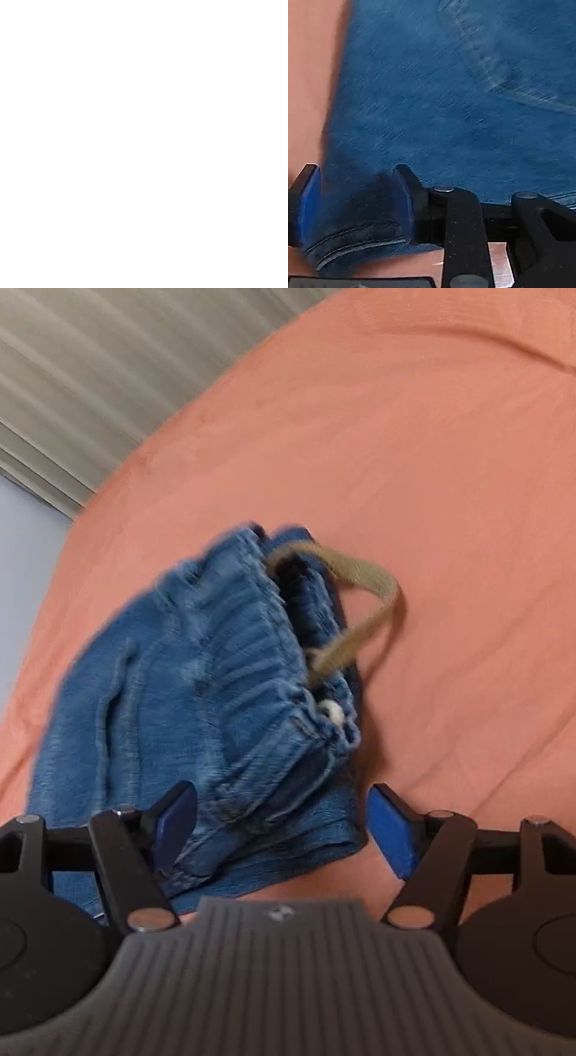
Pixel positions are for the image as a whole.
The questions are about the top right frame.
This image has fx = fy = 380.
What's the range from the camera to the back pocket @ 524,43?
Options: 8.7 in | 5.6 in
8.7 in

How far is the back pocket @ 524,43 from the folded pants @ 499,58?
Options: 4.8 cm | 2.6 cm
2.6 cm

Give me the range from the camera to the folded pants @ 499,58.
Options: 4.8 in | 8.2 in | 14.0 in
8.2 in

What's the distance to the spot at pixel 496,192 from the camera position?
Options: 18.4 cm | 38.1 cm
18.4 cm

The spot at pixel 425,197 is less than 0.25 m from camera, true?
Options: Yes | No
Yes

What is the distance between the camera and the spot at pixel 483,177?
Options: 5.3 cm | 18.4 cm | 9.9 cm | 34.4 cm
18.4 cm

